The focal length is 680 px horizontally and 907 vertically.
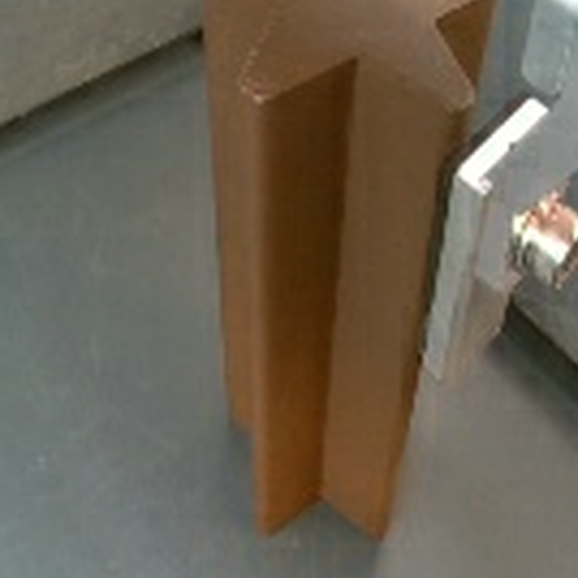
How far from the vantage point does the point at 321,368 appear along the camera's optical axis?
153 millimetres

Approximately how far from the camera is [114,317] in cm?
21.4

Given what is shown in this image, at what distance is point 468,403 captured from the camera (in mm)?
200

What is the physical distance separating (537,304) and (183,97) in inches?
5.97

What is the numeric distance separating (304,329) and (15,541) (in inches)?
3.50

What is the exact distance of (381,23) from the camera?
12.1cm

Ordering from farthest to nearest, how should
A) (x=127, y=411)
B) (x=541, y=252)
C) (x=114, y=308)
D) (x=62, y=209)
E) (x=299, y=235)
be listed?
(x=62, y=209) > (x=114, y=308) > (x=127, y=411) > (x=299, y=235) > (x=541, y=252)

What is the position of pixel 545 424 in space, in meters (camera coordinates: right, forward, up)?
(0.077, 0.197, -0.031)

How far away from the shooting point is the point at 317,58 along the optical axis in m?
0.11

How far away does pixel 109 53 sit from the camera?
0.894 feet

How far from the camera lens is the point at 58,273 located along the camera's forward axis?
223mm

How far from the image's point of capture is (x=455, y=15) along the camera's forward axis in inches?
5.01

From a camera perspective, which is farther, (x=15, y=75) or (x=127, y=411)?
(x=15, y=75)

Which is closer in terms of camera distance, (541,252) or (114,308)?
(541,252)

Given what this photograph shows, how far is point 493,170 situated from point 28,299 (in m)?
0.16

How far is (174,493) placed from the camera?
0.18 metres

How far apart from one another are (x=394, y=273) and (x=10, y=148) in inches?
7.00

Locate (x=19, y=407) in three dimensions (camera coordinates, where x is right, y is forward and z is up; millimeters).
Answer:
(-77, 194, -26)

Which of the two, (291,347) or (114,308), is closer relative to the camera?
(291,347)

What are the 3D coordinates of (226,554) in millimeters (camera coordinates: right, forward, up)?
(-16, 171, -51)

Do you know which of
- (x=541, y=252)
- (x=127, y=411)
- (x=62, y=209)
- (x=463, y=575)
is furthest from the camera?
(x=62, y=209)

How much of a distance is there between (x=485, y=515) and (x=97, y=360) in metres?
0.12
